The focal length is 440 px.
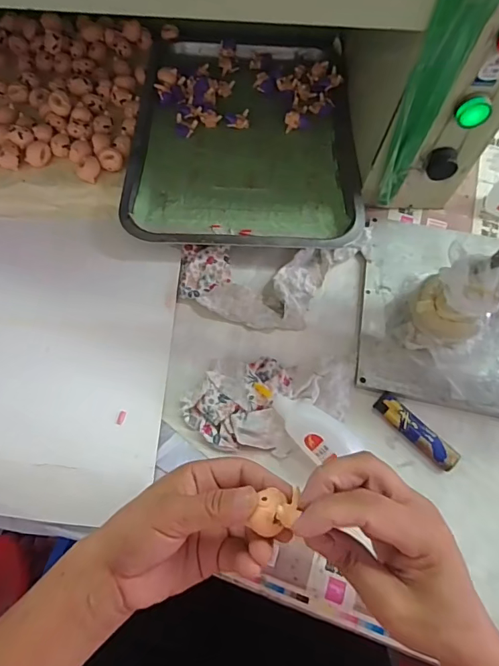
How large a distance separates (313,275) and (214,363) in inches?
5.63

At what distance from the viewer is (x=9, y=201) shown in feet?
1.552

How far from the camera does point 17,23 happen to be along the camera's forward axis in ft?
1.790

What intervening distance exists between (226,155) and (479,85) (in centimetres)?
27.0

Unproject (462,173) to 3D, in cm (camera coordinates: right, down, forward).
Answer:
(22.4, -17.0, 46.2)

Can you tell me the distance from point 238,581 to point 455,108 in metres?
0.444

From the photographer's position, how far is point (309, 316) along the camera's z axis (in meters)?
0.457

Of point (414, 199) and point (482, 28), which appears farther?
point (414, 199)

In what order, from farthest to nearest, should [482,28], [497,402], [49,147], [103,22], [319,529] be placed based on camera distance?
[103,22]
[49,147]
[497,402]
[482,28]
[319,529]

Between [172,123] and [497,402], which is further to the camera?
[172,123]

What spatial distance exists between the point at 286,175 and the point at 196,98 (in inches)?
6.38

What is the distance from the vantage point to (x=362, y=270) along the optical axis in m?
0.476

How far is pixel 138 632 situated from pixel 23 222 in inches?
16.91

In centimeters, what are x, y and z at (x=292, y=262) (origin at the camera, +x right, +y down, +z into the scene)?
(4.5, -7.7, 47.0)

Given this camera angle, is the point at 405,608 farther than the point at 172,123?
No

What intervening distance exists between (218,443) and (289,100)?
0.433m

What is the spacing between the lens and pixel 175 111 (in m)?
0.519

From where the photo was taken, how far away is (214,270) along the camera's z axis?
457mm

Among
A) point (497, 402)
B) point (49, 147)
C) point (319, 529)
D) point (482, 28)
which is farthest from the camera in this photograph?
point (49, 147)

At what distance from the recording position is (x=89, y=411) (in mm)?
401

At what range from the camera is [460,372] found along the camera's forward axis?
1.397ft

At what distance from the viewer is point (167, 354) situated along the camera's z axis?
0.429 m

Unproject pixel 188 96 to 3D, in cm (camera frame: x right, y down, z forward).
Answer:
(-7.9, -30.4, 53.1)
